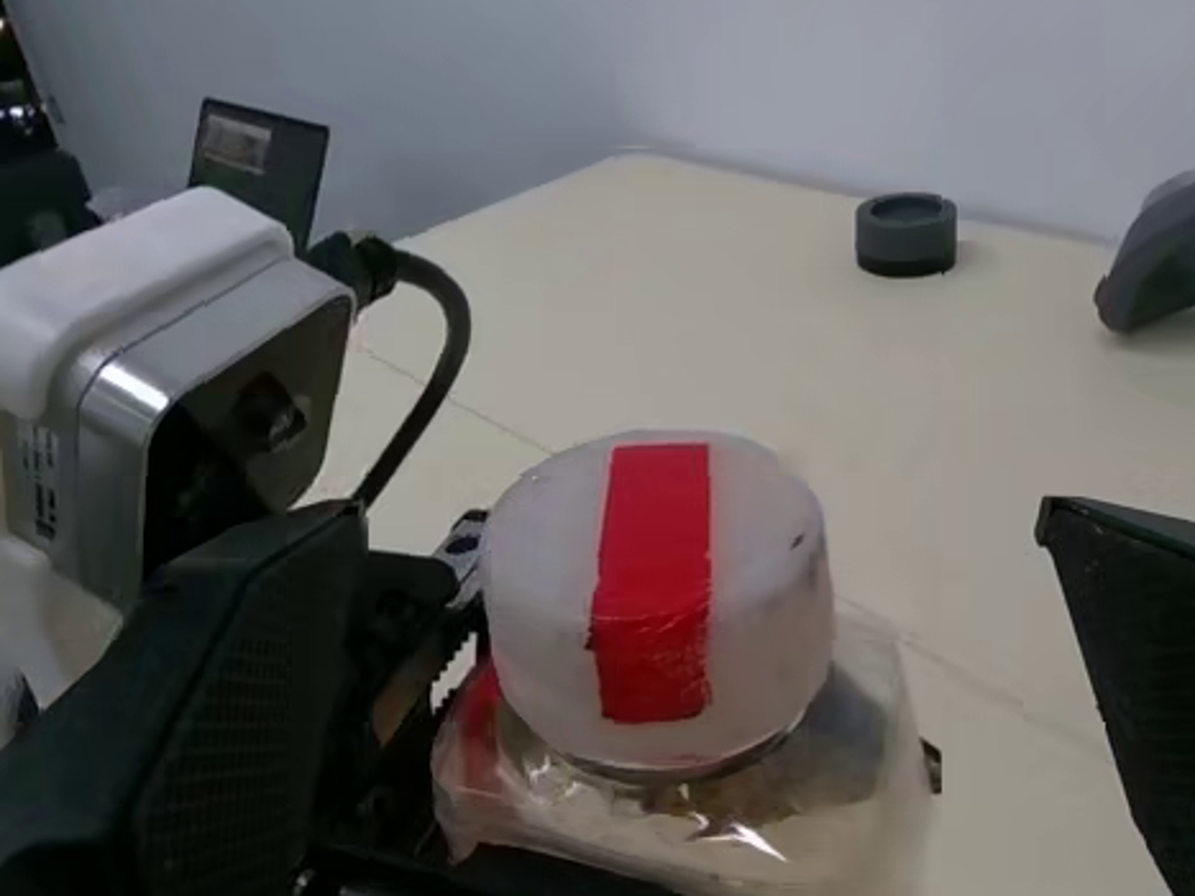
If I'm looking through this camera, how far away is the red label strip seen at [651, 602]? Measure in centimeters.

9 centimeters from the camera.

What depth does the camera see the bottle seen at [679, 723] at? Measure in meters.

Roughly 0.09 meters.

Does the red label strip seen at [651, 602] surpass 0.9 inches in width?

no

